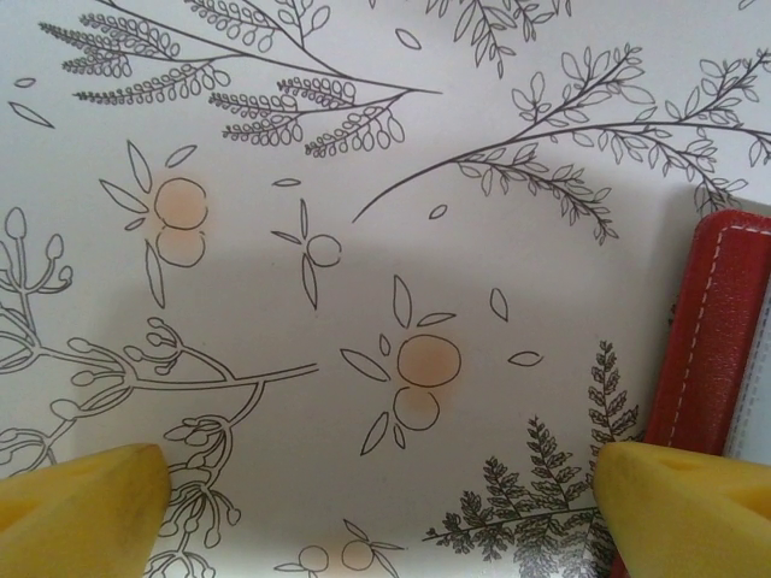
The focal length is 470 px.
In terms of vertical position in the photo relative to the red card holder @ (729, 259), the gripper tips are further down.
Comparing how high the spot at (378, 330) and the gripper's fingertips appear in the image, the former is higher.
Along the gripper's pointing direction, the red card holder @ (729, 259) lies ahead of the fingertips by 1 cm.
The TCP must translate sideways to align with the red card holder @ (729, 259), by 6 cm to the right.
